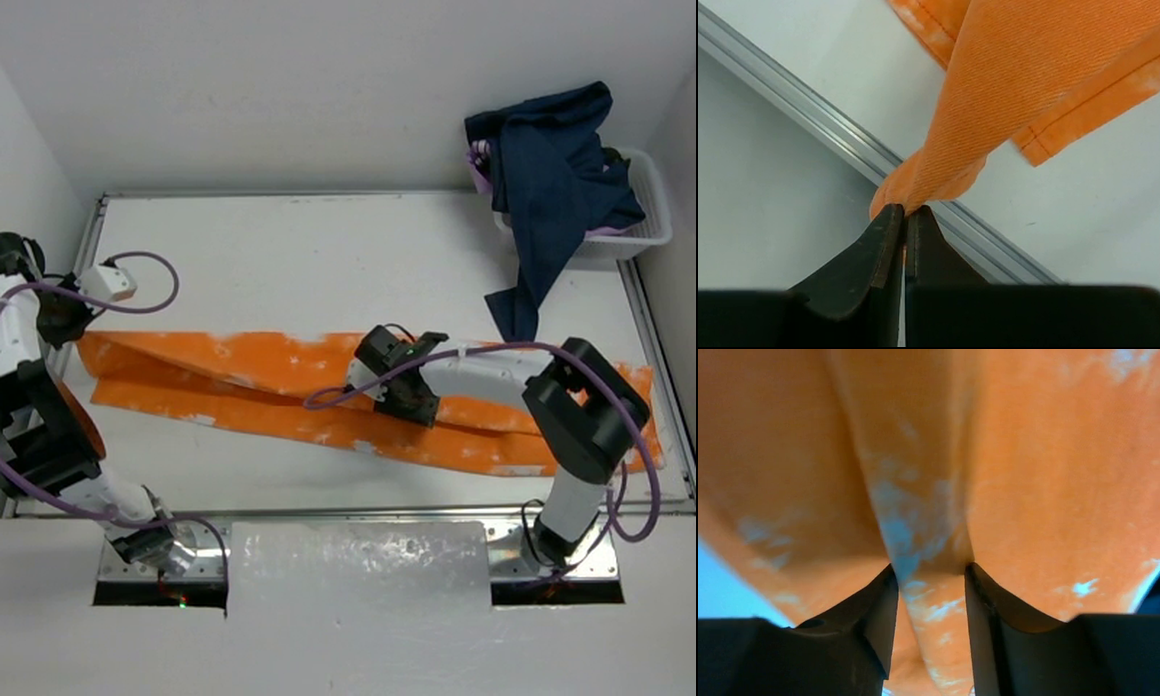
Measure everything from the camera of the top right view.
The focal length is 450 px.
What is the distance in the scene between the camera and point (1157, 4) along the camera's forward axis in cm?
16.7

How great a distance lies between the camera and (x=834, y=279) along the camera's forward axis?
0.083 meters

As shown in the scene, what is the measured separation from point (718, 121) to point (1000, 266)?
249 mm

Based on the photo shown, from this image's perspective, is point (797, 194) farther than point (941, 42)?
Yes

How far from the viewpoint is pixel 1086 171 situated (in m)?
0.272

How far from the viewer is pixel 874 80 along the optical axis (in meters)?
0.280

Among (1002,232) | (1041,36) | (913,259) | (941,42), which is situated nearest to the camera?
(913,259)

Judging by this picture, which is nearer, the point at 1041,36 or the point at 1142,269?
the point at 1041,36

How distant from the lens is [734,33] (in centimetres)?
29.5

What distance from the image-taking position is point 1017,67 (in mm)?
166

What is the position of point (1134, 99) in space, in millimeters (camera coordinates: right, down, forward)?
(114, -41, 242)

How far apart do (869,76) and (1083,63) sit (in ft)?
0.483

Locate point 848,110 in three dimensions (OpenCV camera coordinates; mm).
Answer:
(-55, -43, 297)

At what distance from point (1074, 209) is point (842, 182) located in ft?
0.589

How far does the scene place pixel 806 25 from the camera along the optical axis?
0.892 feet

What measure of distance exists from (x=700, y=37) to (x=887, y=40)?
0.487ft

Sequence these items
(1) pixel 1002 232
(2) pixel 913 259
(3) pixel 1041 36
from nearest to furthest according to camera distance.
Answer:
1. (2) pixel 913 259
2. (3) pixel 1041 36
3. (1) pixel 1002 232

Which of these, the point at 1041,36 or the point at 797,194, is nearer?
the point at 1041,36

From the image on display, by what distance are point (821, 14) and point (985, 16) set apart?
134mm

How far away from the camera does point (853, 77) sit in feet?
0.926

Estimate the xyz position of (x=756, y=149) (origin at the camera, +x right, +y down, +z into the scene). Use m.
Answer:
(-0.139, -0.019, 0.352)

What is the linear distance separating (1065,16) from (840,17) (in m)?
0.147

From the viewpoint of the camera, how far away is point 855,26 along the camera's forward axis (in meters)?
0.264
